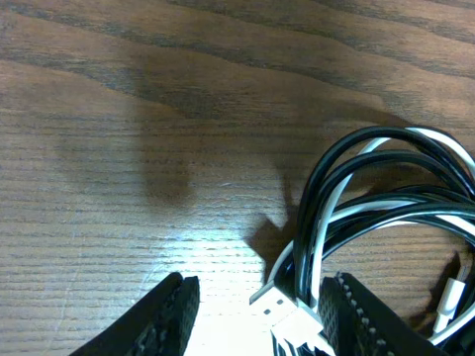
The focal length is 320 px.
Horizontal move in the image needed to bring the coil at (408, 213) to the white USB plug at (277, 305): left.
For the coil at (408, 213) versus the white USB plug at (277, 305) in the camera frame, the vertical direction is up.
